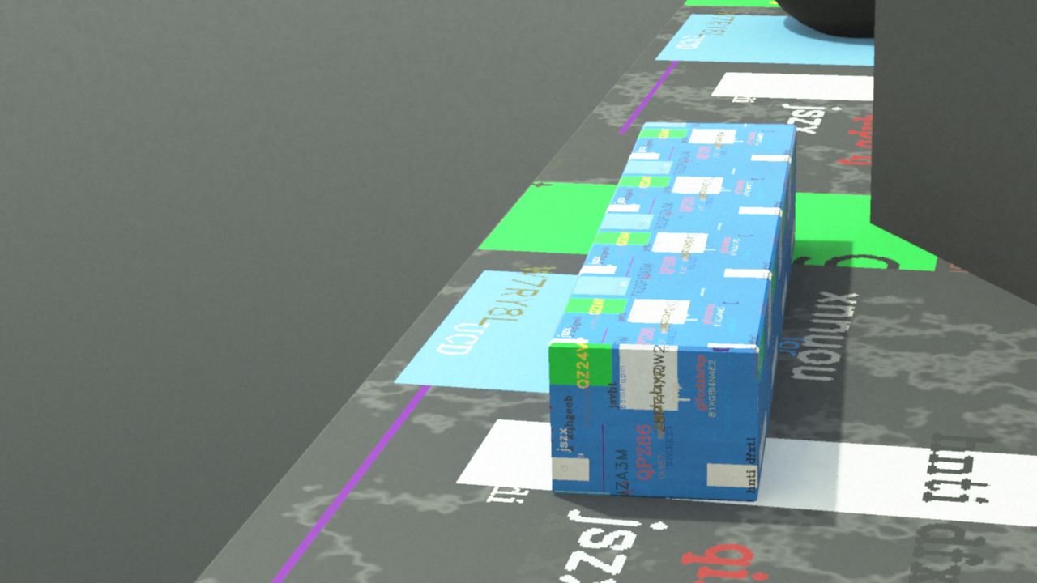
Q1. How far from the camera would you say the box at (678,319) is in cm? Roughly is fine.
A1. 48 centimeters

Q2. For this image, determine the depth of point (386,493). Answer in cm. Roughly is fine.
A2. 48 centimeters

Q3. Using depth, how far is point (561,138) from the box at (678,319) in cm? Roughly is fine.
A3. 345 centimeters

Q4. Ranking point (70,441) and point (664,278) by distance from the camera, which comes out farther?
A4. Point (70,441)

